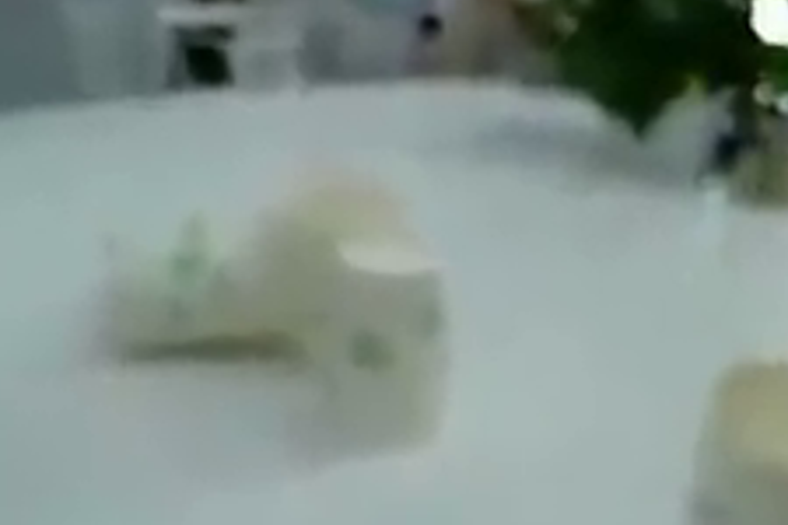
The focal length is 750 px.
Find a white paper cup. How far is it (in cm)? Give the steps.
Pixel: (383, 341)
Opposite edges: (316, 344), (446, 344)
Size in the image = 446 − 316 = 130 px
Physical size ≈ 5.9 cm
Distance = focal length × physical size ÷ size in the image = 750 × 5.9 ÷ 130 = 34.0 cm
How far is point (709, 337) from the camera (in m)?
0.46
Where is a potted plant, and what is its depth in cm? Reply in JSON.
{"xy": [649, 36], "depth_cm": 77.1}
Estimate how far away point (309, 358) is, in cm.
39.8
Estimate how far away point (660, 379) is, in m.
0.41
